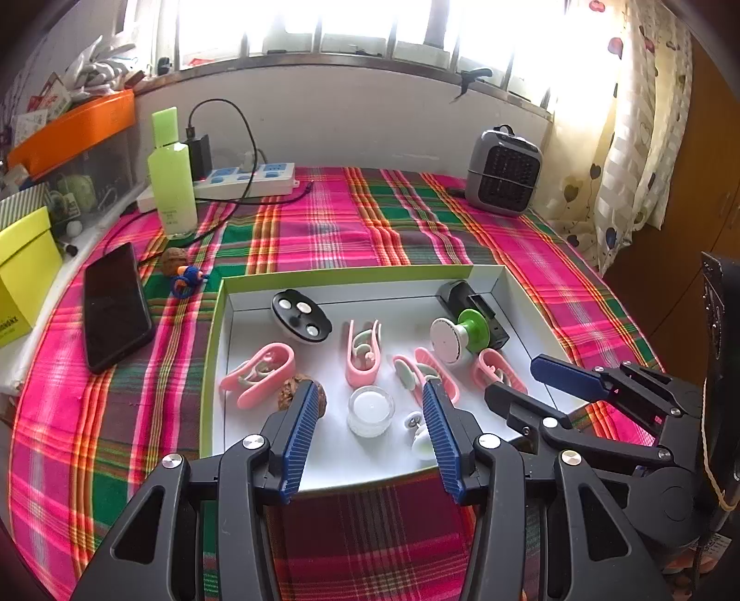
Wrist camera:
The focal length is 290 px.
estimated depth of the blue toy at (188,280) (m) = 0.209
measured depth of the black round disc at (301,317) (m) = 0.192
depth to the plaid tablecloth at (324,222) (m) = 0.319
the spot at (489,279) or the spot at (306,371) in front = spot at (306,371)
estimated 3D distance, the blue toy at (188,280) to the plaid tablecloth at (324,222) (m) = 0.170
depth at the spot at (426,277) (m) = 0.229
